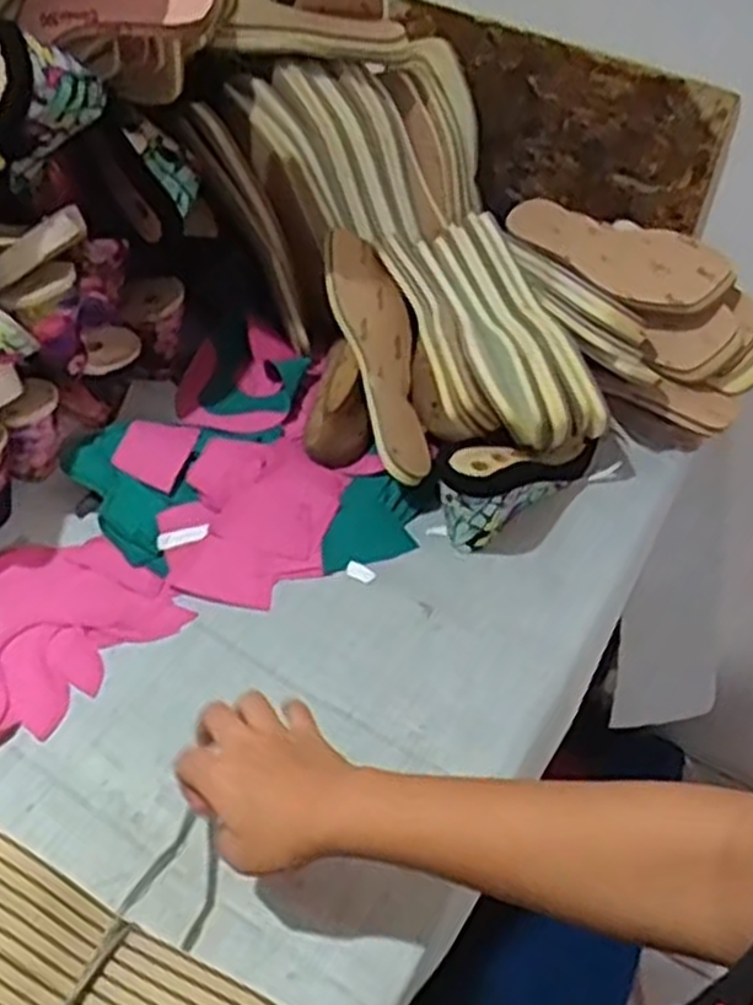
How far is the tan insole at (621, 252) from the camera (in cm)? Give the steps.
Edges: (505, 225), (734, 281)
Actual size ~ 21.8 cm
Size in the image = sqrt((734 - 505)**2 + (281 - 225)**2) = 236 px
Focal length ~ 950 px
Depth = focal length * actual size / size in the image = 950 * 21.8 / 236 = 87.8 cm
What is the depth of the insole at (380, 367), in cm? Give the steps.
Edges: (343, 228), (425, 477)
Actual size ~ 22.7 cm
Size in the image = sqrt((425 - 343)**2 + (477 - 228)**2) = 262 px
Depth = focal length * actual size / size in the image = 950 * 22.7 / 262 = 82.3 cm
